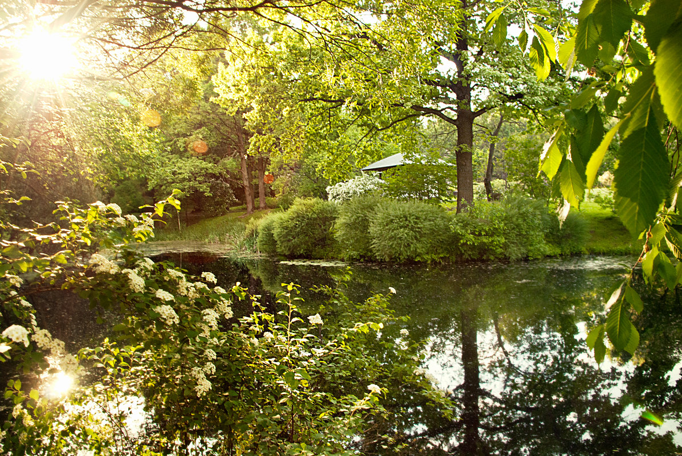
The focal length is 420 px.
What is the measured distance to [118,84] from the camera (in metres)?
9.62

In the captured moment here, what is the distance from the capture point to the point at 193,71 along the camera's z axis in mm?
8414

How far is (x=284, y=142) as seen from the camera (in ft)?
36.8

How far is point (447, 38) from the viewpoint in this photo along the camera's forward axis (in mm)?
9047

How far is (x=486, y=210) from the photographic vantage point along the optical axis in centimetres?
1084

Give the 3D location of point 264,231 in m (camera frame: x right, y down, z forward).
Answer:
(-2.50, 0.13, 13.63)

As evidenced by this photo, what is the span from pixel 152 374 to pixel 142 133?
9.75 metres

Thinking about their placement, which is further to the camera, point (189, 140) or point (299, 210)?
point (189, 140)

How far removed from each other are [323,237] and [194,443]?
10.00 metres

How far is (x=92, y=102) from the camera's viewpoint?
9453 millimetres

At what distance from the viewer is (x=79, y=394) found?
118 inches

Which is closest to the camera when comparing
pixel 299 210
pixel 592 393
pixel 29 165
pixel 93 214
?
pixel 93 214

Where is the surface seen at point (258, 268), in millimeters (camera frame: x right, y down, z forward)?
(-2124, 1047, 10781)

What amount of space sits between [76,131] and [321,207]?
651cm

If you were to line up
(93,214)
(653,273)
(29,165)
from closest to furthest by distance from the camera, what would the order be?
(653,273) → (93,214) → (29,165)

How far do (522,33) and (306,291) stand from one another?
265 inches

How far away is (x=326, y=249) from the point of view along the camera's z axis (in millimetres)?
12516

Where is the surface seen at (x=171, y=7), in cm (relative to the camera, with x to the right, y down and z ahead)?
(-180, -234, 441)

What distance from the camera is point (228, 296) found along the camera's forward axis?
275cm

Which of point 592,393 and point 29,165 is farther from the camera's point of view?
point 592,393

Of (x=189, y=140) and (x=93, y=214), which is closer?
(x=93, y=214)

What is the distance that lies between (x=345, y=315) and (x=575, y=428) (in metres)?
2.10

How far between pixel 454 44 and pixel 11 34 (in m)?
9.75
